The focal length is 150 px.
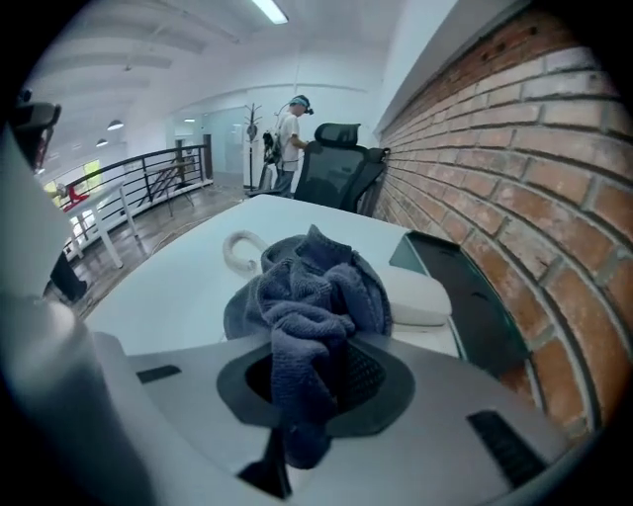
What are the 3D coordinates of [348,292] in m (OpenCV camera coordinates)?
(0.018, 0.025, 0.091)

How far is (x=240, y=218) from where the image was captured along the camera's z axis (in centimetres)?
35.7

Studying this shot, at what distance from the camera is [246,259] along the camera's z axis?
23.7cm

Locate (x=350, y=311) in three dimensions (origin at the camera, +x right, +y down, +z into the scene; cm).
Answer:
(2.0, 3.9, 9.1)

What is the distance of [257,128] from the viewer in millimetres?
2313

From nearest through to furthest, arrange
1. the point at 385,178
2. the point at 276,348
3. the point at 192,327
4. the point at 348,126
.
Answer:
the point at 276,348, the point at 192,327, the point at 348,126, the point at 385,178

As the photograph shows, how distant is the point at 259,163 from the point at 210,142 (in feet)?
5.457

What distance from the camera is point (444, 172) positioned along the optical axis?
362 millimetres

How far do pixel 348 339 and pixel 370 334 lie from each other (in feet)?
0.053

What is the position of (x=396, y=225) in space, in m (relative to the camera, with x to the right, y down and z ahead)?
(0.267, -0.092, 0.483)

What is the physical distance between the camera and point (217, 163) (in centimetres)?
308.1

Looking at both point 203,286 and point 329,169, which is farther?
point 329,169

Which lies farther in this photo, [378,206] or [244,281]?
[378,206]

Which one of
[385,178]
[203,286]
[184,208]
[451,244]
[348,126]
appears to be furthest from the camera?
[184,208]

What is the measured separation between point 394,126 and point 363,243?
1637 millimetres

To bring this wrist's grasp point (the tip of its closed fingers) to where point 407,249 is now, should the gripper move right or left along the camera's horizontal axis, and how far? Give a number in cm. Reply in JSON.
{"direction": "right", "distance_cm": 15.8}

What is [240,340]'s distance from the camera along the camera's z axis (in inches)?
2.79

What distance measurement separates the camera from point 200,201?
2.322 m

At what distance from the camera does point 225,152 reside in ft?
9.516

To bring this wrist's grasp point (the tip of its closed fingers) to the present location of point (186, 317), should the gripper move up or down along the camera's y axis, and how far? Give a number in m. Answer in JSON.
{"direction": "down", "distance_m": 0.029}

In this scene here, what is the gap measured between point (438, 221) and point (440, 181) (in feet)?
0.487

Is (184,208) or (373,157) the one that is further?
(184,208)

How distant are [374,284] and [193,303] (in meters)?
0.219

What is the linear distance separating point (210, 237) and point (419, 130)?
101.5 cm

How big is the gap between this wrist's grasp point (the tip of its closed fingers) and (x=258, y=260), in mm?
167

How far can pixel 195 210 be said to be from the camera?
2.027 meters

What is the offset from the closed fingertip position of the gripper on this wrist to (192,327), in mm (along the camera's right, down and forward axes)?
(-144, 37, 28)
